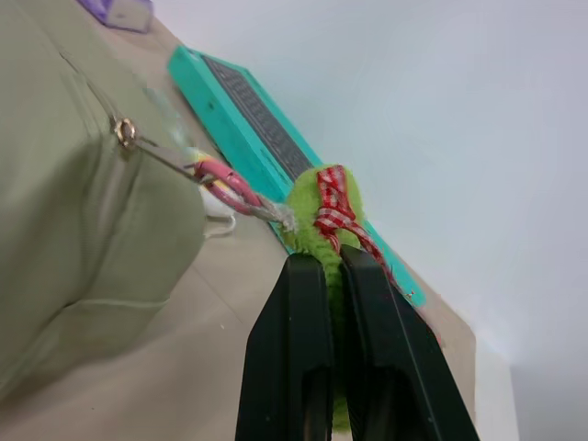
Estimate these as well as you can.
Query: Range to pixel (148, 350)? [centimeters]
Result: roughly 26.5 centimeters
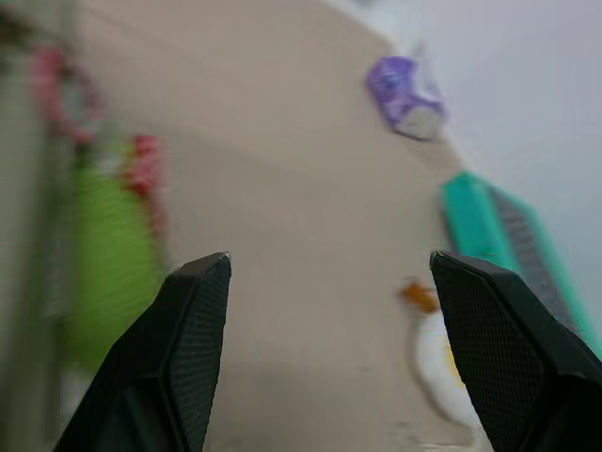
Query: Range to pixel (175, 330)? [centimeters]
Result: roughly 6.5 centimeters
